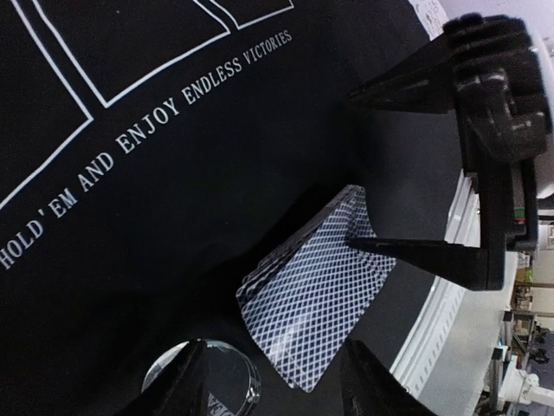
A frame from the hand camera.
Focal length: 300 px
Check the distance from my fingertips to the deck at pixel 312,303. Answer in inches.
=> Approx. 2.0in
